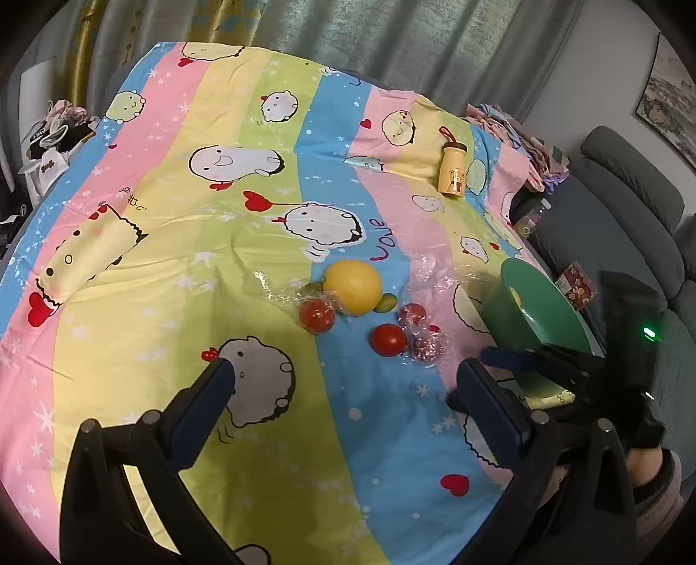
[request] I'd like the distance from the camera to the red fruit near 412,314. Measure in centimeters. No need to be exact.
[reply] about 27 cm
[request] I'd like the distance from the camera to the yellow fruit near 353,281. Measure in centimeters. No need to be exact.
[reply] about 24 cm
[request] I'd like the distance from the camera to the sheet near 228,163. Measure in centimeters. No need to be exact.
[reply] about 37 cm
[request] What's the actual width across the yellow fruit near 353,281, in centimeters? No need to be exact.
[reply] about 6 cm
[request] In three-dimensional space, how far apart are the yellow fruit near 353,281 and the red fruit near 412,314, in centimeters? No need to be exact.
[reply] about 7 cm
